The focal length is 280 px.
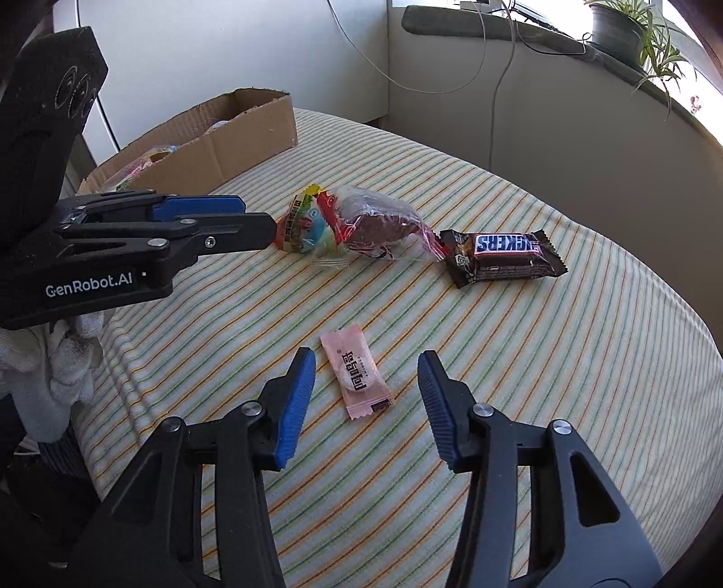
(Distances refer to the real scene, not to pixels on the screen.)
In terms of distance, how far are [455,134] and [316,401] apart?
2.056 ft

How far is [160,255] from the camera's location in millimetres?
67

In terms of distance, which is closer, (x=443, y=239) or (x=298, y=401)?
(x=298, y=401)

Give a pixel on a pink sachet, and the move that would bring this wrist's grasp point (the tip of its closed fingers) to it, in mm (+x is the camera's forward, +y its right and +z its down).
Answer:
[356, 377], offset (-2, -4, 7)

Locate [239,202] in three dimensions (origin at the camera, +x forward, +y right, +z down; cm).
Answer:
(15.7, -7.8, -5.2)

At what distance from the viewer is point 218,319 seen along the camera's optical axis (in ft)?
0.495

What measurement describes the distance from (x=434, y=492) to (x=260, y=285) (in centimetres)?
15.1

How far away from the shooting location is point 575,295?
15.0 cm

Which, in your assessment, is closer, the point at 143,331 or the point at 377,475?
the point at 377,475

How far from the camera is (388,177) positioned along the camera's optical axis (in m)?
0.228

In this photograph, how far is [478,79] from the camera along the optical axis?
0.414 m

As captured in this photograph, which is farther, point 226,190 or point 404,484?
point 226,190

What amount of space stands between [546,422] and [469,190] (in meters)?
0.186

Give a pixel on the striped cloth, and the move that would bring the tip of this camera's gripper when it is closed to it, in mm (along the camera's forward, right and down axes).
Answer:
(542, 362), offset (-2, 98, 6)

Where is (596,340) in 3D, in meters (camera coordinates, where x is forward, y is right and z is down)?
(0.129, 0.148, 0.035)

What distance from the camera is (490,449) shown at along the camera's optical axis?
0.190 ft

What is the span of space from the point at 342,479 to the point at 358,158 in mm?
256

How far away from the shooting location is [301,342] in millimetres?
144

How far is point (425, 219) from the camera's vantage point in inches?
7.67
